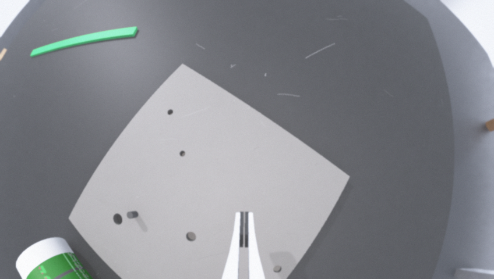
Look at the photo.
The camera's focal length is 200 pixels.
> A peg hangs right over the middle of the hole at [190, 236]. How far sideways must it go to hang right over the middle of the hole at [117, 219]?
0.06 m
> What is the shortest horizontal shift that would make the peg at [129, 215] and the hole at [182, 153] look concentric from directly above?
0.06 m
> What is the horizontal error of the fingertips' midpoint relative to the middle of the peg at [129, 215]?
0.08 m
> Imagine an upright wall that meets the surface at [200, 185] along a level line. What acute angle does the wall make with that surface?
90 deg
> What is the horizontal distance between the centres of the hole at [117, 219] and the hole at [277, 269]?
0.12 m
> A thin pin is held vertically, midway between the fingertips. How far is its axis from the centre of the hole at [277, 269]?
0.05 m
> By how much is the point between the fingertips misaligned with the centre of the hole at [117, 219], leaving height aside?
0.09 m
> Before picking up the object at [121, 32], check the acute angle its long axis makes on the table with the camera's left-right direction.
5 deg
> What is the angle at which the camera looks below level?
74 deg
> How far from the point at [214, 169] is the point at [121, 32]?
0.19 m
